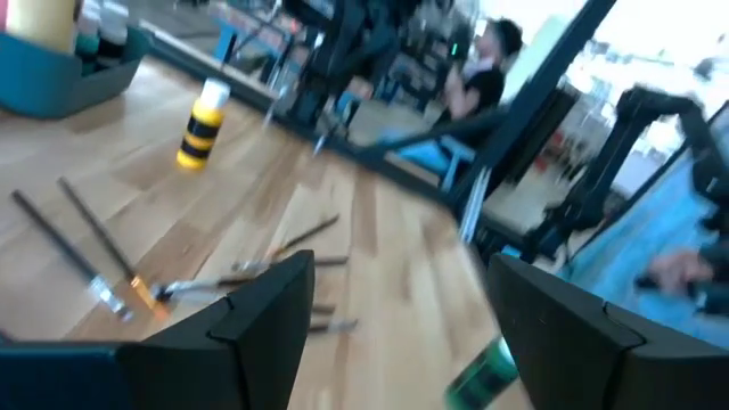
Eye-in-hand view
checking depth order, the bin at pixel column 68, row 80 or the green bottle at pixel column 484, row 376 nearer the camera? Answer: Closer: the green bottle
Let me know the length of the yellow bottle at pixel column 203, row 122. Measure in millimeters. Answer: close to 107 millimeters
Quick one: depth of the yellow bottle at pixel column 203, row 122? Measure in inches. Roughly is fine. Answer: Roughly 16 inches.
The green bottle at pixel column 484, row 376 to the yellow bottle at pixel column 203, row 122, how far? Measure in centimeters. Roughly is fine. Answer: The distance is about 38 centimeters.
